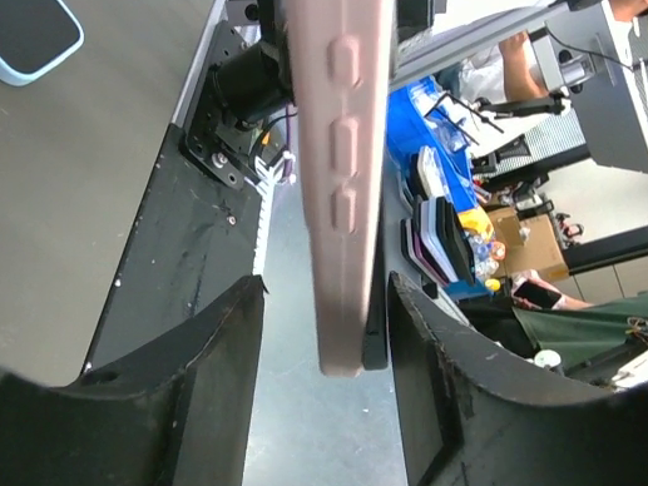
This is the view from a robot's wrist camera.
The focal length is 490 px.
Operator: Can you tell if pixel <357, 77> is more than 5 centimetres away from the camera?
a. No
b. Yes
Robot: b
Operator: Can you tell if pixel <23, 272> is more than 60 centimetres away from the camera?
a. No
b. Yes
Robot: a
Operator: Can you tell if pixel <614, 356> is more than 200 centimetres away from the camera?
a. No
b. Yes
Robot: a
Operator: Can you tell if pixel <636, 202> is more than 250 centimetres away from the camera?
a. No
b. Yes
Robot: b
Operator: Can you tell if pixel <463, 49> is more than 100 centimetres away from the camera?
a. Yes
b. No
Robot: b
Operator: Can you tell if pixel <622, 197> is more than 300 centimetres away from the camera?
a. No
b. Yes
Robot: b
